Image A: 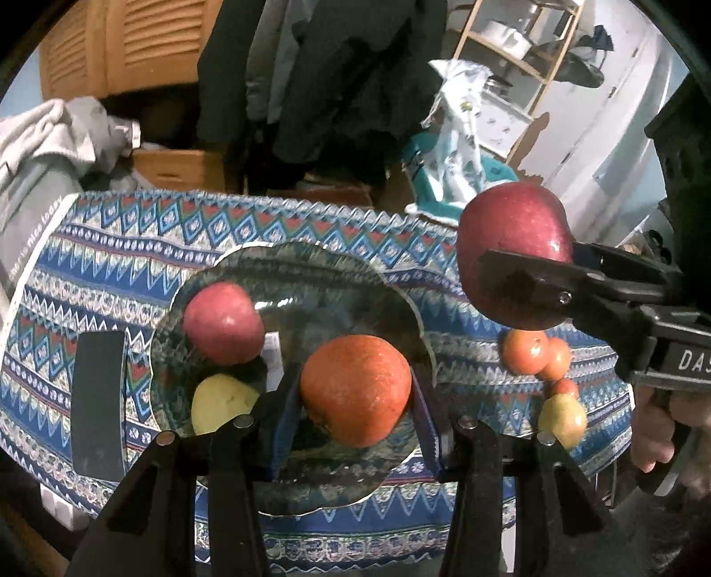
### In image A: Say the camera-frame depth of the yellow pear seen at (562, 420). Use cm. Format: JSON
{"value_cm": 23.5}

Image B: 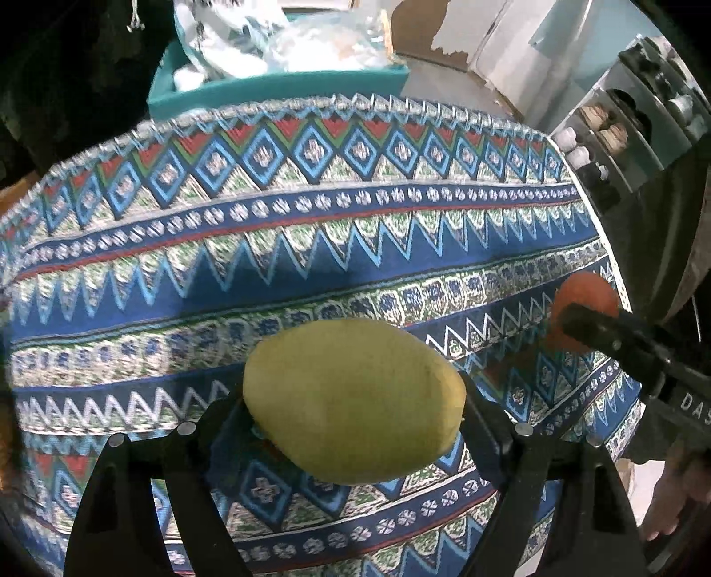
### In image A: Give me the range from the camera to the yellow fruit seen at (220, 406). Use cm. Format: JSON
{"value_cm": 16.9}

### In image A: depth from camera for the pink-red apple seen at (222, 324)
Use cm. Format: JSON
{"value_cm": 19.7}

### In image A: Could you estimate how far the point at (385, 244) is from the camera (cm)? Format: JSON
{"value_cm": 34.5}

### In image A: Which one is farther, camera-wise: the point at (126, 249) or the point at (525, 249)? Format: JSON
{"value": "point at (126, 249)"}

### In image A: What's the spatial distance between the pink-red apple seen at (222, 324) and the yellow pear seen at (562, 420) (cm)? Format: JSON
{"value_cm": 38.2}

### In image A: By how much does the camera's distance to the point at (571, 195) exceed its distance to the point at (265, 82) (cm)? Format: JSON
{"value_cm": 97.0}

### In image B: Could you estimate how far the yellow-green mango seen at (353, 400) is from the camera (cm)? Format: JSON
{"value_cm": 8.0}

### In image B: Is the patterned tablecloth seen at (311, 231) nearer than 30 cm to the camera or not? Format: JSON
{"value": true}

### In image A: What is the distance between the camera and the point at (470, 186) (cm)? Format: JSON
{"value_cm": 53.8}

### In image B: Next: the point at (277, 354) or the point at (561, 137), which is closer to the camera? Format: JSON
{"value": "point at (277, 354)"}

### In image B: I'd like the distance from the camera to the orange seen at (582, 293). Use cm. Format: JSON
{"value_cm": 11.0}

